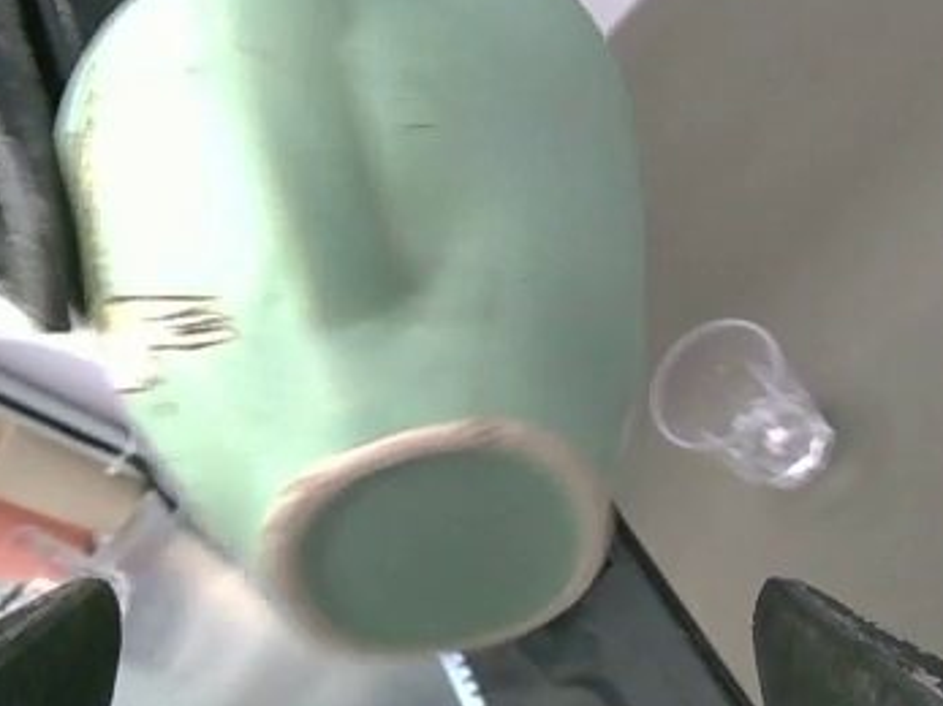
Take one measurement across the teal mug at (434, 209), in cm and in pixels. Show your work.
Actual span: about 6.6 cm
Edges: (86, 253), (636, 184)
Span in pixels = sqrt((636 - 86)^2 + (253 - 184)^2) = 554 px
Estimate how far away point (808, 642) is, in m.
0.13
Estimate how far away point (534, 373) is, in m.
0.11
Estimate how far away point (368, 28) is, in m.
0.11
